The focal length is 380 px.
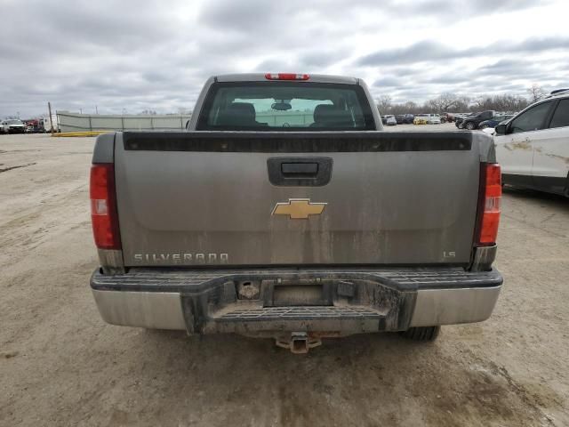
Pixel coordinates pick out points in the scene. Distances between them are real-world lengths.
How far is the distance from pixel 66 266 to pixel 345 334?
12.3 ft

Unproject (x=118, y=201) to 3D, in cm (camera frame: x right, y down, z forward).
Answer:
(-89, -6, 205)

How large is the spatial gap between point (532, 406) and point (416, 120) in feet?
219

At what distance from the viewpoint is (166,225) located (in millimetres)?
2076

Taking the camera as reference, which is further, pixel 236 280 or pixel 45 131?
pixel 45 131

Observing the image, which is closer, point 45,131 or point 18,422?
point 18,422

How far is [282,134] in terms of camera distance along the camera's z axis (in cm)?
205

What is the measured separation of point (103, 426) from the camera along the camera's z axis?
2.16m

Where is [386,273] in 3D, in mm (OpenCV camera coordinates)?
(575, 339, 2152)

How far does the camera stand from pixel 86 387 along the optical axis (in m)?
2.48

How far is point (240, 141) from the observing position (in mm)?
2021

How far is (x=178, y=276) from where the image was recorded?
2107 millimetres

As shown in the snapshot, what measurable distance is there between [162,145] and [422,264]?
1.60m

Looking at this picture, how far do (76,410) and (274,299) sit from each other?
4.54ft

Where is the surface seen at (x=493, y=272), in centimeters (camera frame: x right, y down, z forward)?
(121, 34, 221)

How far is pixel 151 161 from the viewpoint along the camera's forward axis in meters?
2.02

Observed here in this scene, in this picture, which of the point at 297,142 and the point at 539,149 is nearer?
the point at 297,142

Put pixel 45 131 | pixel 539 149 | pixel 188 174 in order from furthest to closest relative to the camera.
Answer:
pixel 45 131 > pixel 539 149 > pixel 188 174

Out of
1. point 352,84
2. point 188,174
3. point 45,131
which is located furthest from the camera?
point 45,131

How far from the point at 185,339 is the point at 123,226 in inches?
53.4

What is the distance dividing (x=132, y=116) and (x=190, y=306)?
49.5 m

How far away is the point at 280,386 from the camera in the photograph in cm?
248

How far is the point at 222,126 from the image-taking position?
141 inches
